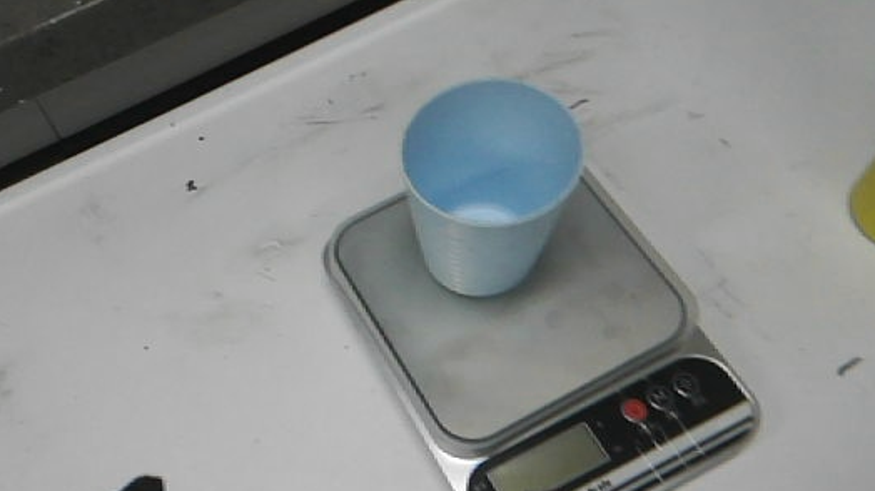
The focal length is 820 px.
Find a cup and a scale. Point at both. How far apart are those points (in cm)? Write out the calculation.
Cup: pixel (493, 154), depth ~ 38.1 cm
Scale: pixel (578, 383), depth ~ 38.2 cm
Gap across the image ~ 11.4 cm
Depth gap = 38.2 - 38.1 = 0.1 cm
Total distance = sqrt(gap across the image**2 + depth gap**2) = sqrt(11.4**2 + 0.1**2) = 11.4 cm
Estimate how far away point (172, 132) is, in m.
0.512
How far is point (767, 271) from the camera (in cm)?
43.7
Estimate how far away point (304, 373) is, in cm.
43.6
